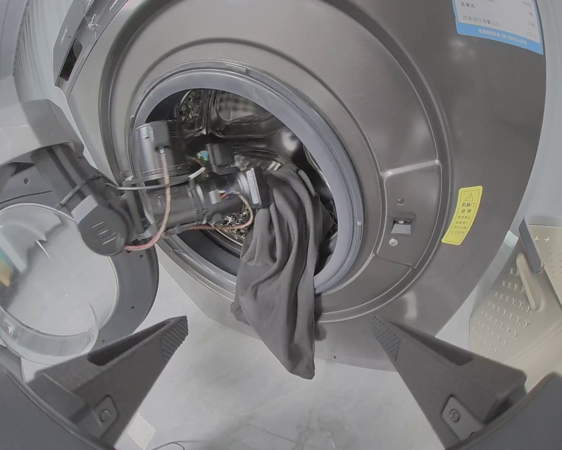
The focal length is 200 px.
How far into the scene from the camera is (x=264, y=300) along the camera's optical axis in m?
0.278

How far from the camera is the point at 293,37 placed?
95 millimetres

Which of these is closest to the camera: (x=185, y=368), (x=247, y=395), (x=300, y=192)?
(x=300, y=192)

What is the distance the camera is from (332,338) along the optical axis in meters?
0.337

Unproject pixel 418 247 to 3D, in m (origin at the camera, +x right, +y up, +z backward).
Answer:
(0.123, -0.021, -0.157)

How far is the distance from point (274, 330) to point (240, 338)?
35.7 cm

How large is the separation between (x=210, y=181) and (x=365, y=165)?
159mm

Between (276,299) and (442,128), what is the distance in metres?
0.263

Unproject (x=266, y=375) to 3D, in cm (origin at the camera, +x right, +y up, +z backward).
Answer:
(-3.8, -41.0, -46.1)

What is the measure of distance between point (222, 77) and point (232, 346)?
0.652 m

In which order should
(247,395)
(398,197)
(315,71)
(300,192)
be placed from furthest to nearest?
1. (247,395)
2. (300,192)
3. (398,197)
4. (315,71)

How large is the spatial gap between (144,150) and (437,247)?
0.289 meters

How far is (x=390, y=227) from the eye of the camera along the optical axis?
15.9cm

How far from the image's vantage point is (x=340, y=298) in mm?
252

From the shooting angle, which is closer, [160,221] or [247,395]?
[160,221]

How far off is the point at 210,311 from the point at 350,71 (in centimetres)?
63.3

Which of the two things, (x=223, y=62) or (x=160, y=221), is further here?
(x=160, y=221)

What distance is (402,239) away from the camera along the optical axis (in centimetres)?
16.0

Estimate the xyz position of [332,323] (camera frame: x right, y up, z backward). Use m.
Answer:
(0.084, -0.160, -0.299)

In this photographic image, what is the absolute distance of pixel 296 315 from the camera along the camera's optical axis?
0.281 metres

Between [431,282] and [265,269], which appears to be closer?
[431,282]

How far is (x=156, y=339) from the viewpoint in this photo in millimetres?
68

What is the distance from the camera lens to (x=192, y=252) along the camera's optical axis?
34.3 centimetres
